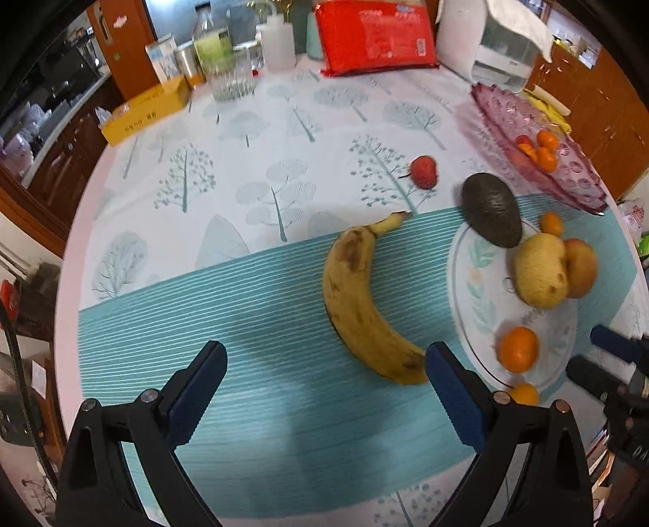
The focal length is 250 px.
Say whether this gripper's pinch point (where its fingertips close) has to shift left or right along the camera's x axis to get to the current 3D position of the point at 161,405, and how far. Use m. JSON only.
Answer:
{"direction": "left", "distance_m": 0.054}

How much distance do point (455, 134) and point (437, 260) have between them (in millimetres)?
224

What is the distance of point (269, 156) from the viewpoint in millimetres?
261

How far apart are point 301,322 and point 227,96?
390 mm

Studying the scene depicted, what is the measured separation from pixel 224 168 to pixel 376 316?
0.765 ft

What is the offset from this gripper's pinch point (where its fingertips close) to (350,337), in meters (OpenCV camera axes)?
(0.018, 0.006, 0.029)

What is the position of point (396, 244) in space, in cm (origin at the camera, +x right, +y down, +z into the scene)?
(6.6, -2.7, 21.5)

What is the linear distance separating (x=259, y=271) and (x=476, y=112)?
46.0 cm

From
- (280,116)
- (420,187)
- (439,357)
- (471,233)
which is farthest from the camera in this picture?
(280,116)

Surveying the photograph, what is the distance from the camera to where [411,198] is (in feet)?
0.774

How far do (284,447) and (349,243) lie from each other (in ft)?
0.541

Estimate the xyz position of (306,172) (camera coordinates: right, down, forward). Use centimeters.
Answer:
(-1.8, -10.9, 24.9)

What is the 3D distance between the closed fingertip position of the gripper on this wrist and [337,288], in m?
0.048

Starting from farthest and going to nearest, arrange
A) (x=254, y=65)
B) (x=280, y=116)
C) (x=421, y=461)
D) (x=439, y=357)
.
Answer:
(x=254, y=65) → (x=280, y=116) → (x=421, y=461) → (x=439, y=357)

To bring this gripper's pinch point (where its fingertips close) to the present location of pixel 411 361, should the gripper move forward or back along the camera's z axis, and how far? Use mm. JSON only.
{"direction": "forward", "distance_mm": 22}

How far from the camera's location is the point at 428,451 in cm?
14.8

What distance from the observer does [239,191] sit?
241 millimetres

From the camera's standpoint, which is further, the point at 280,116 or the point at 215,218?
the point at 280,116

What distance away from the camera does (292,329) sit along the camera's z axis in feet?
0.620

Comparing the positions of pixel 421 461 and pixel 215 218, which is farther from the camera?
pixel 215 218

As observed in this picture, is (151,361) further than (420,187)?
No

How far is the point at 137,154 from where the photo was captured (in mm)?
289

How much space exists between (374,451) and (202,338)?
0.541ft

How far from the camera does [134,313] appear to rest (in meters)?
0.192

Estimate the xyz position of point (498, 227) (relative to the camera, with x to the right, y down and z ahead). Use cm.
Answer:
(16.2, -4.4, 18.7)

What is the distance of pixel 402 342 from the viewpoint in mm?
159

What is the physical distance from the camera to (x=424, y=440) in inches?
6.00
